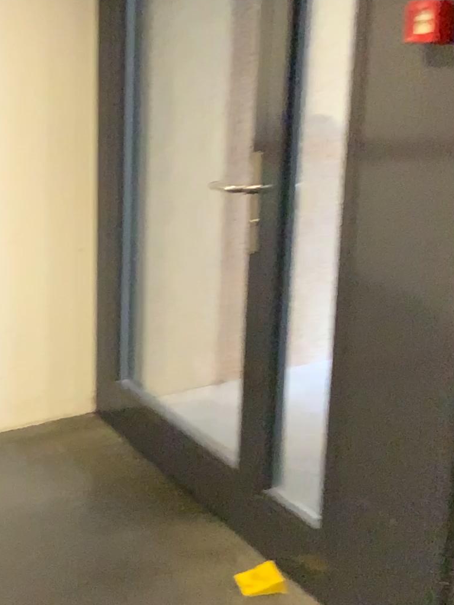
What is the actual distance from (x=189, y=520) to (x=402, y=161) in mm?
1398

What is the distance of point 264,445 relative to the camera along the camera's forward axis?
282 centimetres

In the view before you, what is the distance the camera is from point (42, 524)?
2878 millimetres

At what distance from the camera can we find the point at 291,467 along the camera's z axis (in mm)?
2712

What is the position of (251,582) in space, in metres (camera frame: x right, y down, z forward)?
(0.07, 0.77, 2.63)

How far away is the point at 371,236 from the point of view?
2.27 metres

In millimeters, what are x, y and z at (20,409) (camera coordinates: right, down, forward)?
(-783, 408, 3552)

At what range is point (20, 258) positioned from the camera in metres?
3.41

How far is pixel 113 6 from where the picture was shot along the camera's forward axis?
3418 mm

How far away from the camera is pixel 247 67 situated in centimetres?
370

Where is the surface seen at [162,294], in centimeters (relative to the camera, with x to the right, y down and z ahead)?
(-26, -3, 380)

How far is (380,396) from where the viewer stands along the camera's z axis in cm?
230

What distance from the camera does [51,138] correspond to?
3.39 metres

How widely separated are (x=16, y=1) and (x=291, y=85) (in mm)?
1174
